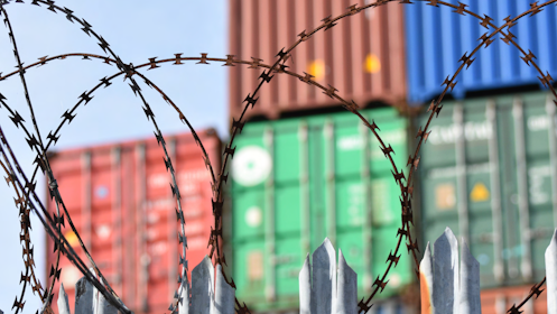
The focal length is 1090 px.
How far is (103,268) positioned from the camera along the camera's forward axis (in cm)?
3222

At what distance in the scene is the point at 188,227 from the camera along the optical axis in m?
32.1

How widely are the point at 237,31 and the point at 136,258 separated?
827 cm

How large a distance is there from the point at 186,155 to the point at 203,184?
1.00 metres

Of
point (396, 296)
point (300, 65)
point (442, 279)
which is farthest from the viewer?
point (300, 65)

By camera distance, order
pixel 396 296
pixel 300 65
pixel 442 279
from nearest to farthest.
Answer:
pixel 442 279
pixel 396 296
pixel 300 65

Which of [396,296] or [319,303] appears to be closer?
[319,303]

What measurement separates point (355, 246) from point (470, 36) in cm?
708

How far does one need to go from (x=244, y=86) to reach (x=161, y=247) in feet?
18.8

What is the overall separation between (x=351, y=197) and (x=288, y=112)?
12.5 ft

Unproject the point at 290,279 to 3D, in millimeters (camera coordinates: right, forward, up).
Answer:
(341, 30182, -3393)

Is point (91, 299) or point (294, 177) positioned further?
point (294, 177)

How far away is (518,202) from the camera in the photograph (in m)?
28.5

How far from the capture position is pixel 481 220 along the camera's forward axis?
2882cm

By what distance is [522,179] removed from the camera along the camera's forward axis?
28696 millimetres

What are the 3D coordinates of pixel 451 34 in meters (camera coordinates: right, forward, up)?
(5.07, 32.16, 3.61)

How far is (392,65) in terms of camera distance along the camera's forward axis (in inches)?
1278

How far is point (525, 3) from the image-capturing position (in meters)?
31.5

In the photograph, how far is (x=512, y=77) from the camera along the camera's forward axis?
30.6m

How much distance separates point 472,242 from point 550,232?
2.01 meters

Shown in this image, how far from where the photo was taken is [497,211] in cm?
2870

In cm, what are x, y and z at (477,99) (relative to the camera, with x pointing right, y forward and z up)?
(558, 3058, 161)
